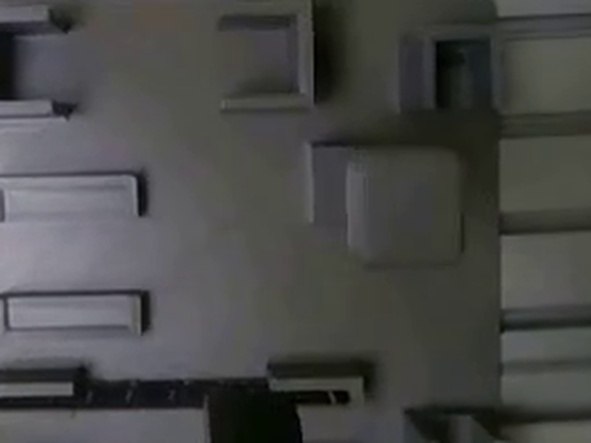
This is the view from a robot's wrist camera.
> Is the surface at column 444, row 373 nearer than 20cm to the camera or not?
No.
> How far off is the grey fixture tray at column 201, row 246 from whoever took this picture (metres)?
About 0.355m.
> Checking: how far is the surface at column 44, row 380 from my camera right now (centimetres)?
About 34.6cm.
